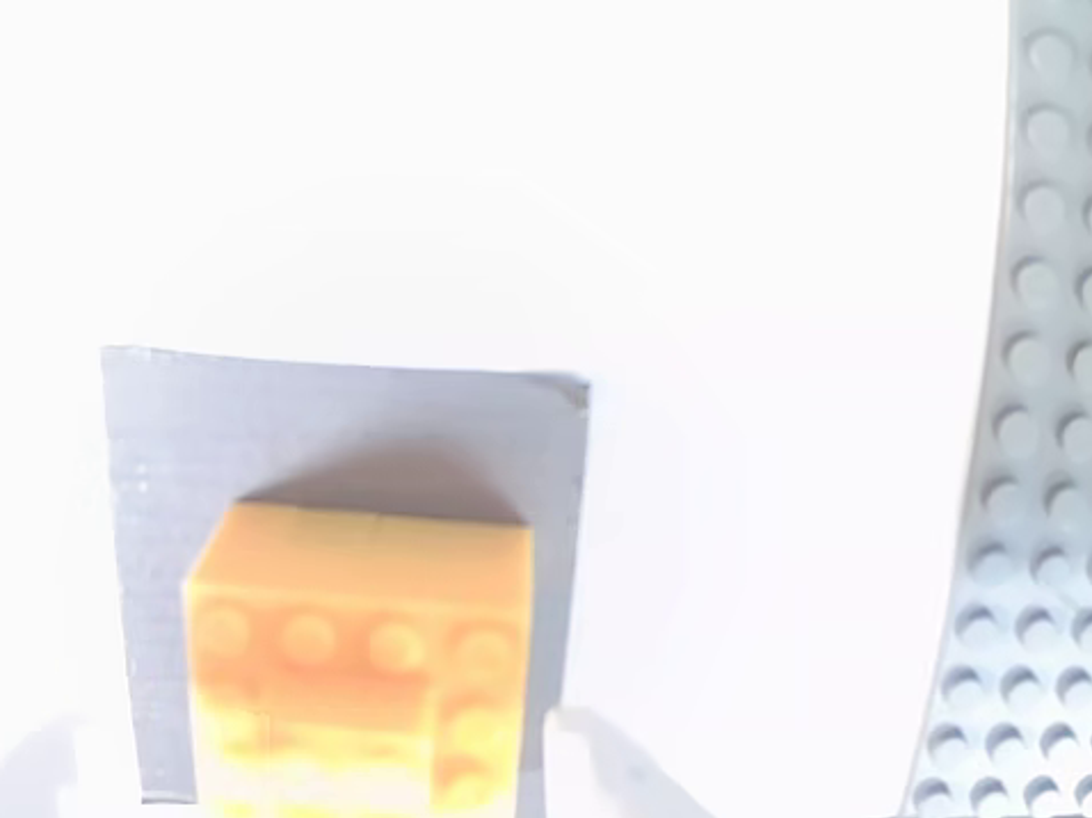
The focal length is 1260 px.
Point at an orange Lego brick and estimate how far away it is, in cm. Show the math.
Position in the image: (357, 640)
Endpoints: (190, 659), (525, 690)
Size in pixels = sqrt((525 - 190)^2 + (690 - 659)^2) = 336 px
Physical size: about 3.1 cm
Depth = focal length * physical size / size in pixels = 1260 * 3.1 / 336 = 11.6 cm
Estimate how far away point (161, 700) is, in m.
0.143
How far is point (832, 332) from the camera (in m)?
0.118
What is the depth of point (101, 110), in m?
0.116
